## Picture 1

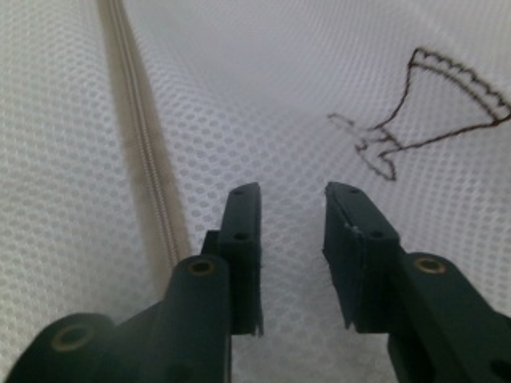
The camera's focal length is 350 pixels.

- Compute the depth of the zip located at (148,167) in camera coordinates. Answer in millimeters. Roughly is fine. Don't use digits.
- One hundred fifteen millimetres.
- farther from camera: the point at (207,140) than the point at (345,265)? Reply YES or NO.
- YES.
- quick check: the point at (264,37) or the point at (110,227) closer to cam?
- The point at (110,227).
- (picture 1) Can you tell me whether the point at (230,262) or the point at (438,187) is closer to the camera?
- The point at (230,262).
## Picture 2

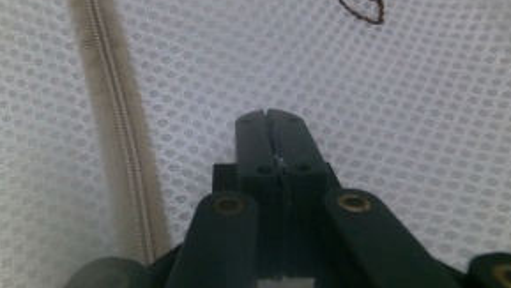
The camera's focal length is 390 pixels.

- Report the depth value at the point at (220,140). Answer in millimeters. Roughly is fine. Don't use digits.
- One hundred ten millimetres.
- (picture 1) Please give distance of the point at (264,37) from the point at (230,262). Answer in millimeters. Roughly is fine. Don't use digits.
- One hundred sixty-five millimetres.
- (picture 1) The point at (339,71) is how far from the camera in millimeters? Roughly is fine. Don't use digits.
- One hundred ninety-three millimetres.
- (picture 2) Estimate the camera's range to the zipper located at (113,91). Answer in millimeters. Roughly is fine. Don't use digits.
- One hundred nine millimetres.
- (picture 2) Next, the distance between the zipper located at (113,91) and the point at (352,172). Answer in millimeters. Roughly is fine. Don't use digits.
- Seventy-two millimetres.
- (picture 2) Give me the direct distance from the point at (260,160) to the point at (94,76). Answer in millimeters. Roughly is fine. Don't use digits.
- Sixty millimetres.
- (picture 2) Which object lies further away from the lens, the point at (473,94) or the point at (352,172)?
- The point at (473,94).
